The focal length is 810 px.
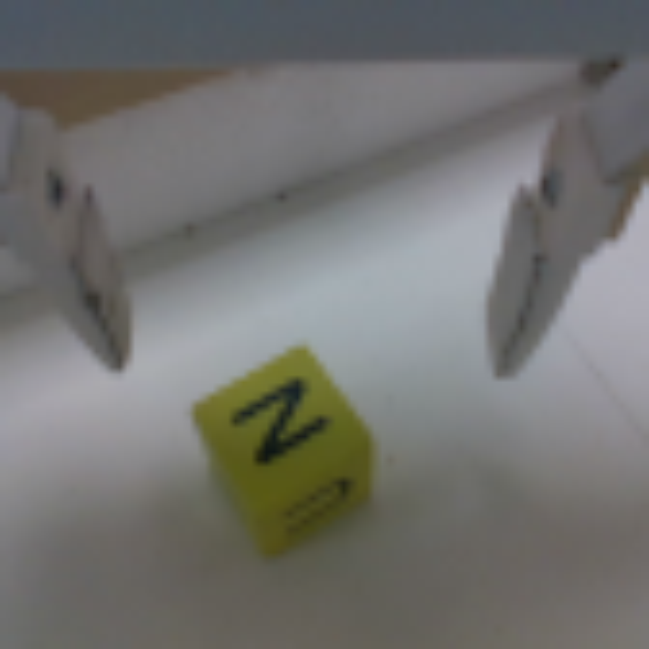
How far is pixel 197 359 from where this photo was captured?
0.25 meters

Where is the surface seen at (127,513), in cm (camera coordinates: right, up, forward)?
(-5.7, -5.3, 22.7)

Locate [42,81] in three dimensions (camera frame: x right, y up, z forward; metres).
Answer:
(-0.070, 0.059, 0.198)

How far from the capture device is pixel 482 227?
0.909 feet

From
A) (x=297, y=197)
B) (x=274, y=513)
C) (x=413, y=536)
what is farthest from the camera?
(x=297, y=197)

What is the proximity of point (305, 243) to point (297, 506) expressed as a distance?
0.10 metres

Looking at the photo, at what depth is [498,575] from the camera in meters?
0.22

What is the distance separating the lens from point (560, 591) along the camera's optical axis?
0.703 ft

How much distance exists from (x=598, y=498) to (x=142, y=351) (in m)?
0.14

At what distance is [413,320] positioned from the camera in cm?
25.9

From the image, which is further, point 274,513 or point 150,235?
point 150,235

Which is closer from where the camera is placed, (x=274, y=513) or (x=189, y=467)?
(x=274, y=513)

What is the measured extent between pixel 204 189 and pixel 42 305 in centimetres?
6.4

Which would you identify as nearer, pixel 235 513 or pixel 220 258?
pixel 235 513

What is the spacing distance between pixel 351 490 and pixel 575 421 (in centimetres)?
7.2

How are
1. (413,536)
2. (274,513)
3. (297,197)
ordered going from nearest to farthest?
(274,513) → (413,536) → (297,197)

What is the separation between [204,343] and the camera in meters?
0.26

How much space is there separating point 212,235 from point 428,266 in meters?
0.07

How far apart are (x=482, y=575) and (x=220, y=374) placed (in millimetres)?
96

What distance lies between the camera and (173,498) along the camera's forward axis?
0.23 m

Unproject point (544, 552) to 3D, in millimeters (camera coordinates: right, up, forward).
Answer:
(57, -61, 220)

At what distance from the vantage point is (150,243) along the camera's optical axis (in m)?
0.28

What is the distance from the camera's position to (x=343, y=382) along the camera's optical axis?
0.25 metres
